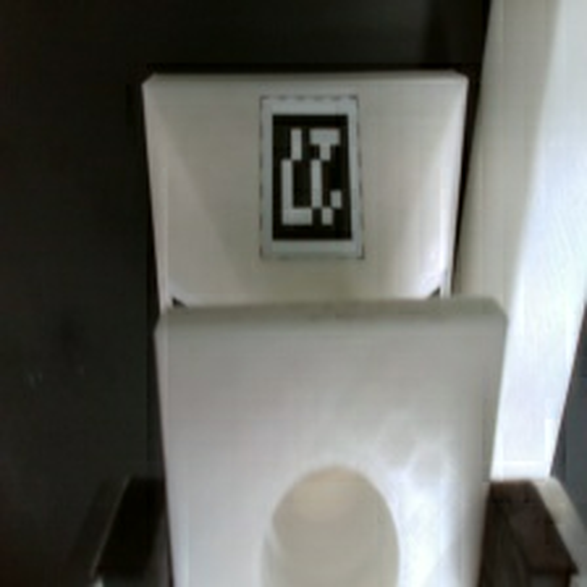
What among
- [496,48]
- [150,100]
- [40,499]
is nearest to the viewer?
[150,100]

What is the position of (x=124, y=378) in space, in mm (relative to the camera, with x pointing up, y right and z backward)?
(-16, -55, -132)

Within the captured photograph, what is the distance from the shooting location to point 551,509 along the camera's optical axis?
0.243 ft

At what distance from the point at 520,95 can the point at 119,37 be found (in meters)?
0.10

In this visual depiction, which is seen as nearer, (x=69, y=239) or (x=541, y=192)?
(x=541, y=192)

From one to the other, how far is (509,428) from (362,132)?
0.06m

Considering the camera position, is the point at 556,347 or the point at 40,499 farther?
the point at 40,499

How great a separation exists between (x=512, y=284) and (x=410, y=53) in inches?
1.79

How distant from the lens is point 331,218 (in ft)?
0.30

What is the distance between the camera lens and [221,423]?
2.64 inches

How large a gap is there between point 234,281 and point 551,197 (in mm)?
75

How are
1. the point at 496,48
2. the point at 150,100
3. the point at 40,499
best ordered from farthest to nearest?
1. the point at 40,499
2. the point at 496,48
3. the point at 150,100

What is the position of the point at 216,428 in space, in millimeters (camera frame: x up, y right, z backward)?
(-13, -13, -67)

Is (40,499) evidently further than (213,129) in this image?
Yes

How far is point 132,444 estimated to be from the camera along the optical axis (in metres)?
0.14

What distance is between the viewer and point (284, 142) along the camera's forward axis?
92mm

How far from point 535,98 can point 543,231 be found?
0.71 inches

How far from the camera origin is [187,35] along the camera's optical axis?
0.371 ft

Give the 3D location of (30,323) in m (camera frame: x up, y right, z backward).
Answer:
(-0.006, -0.081, -0.126)

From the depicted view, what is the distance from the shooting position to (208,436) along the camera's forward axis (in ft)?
0.22

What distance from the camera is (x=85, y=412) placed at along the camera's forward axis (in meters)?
0.13

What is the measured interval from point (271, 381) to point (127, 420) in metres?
0.09

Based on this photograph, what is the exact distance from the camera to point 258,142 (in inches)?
3.58
